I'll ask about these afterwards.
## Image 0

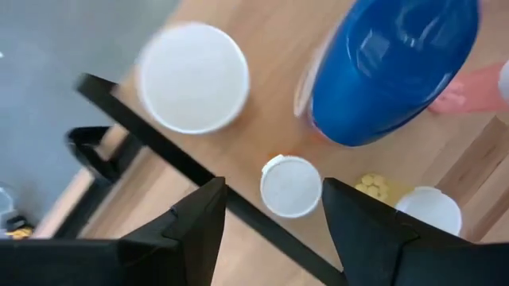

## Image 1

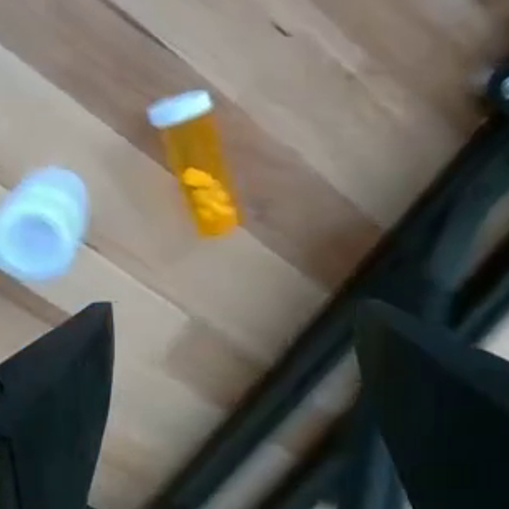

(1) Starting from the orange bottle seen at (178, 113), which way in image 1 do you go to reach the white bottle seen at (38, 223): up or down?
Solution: down
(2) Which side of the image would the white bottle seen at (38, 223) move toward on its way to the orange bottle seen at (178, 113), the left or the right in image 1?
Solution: right
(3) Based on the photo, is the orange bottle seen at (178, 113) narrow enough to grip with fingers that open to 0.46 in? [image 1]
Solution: Nope.
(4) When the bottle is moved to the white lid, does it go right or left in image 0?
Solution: left
